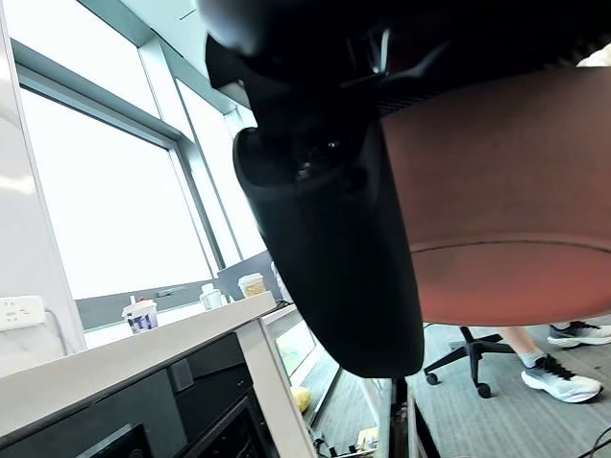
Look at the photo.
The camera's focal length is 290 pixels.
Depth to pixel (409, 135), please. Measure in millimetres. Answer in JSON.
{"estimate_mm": 80}
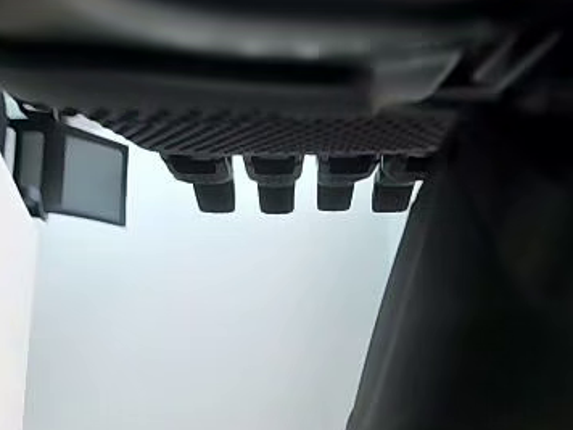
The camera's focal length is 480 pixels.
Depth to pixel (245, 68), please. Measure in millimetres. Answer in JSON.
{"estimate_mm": 54}
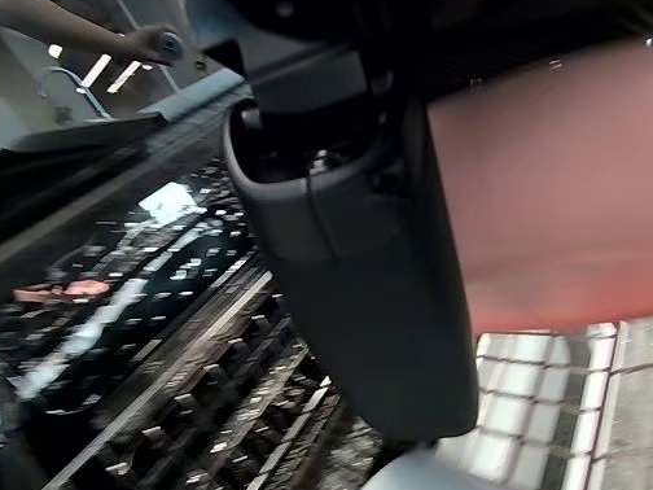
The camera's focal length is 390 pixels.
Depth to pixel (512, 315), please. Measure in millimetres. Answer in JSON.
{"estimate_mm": 119}
